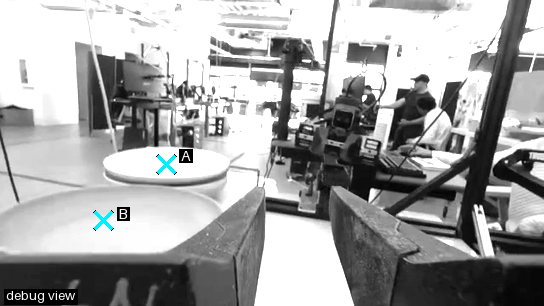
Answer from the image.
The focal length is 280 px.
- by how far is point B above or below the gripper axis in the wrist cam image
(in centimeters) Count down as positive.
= +11.8
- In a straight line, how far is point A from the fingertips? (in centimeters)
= 43.5
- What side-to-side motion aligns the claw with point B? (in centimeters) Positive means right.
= -20.4
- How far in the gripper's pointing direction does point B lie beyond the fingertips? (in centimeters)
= 16.7
